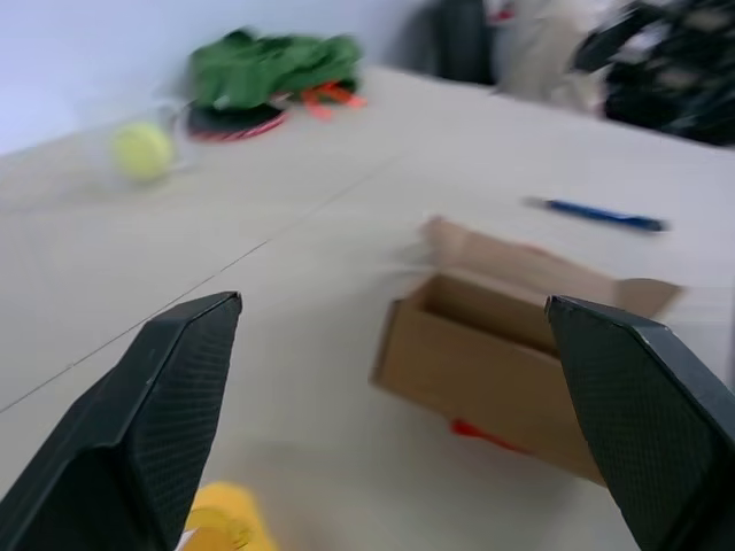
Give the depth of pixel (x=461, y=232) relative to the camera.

Pixel (x=461, y=232) sits about 34.3 centimetres away.

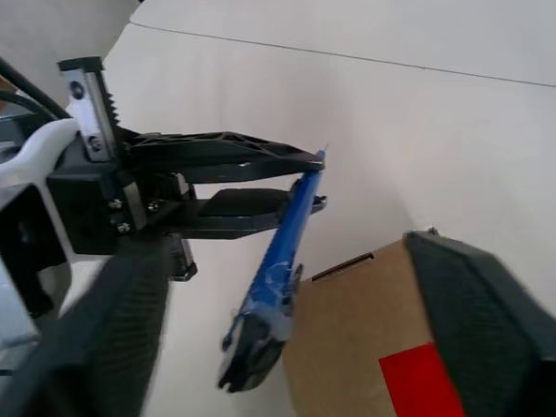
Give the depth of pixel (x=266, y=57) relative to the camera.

Pixel (x=266, y=57) sits about 40.7 centimetres away.

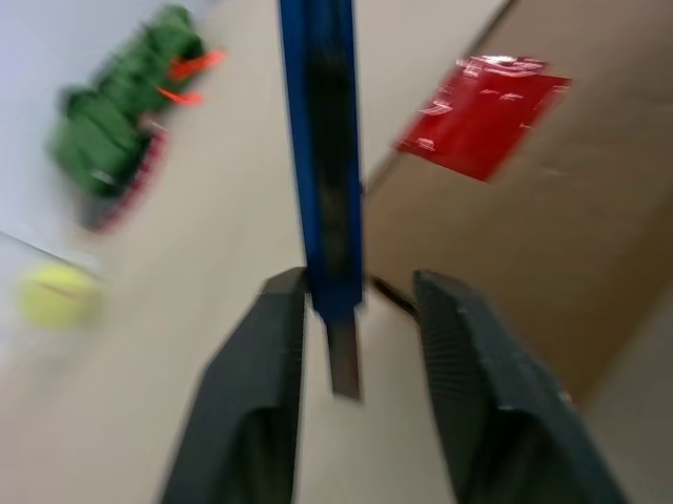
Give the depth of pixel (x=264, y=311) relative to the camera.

Pixel (x=264, y=311) sits about 7.6 centimetres away.

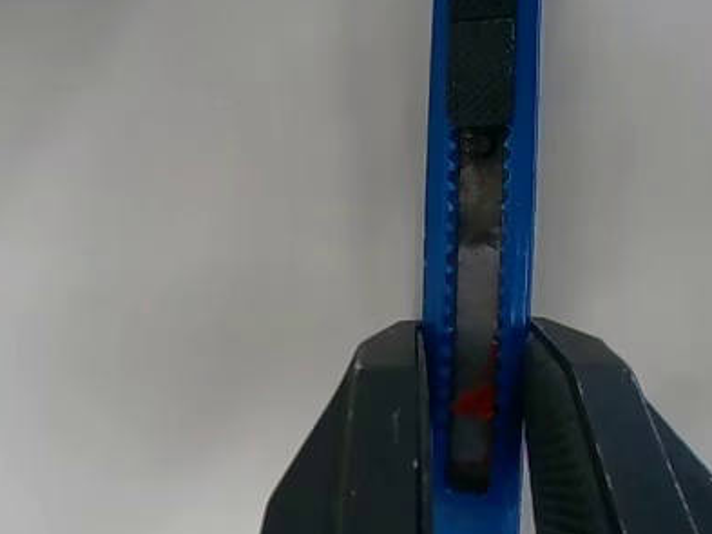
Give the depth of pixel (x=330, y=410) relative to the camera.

Pixel (x=330, y=410) sits about 7.7 centimetres away.

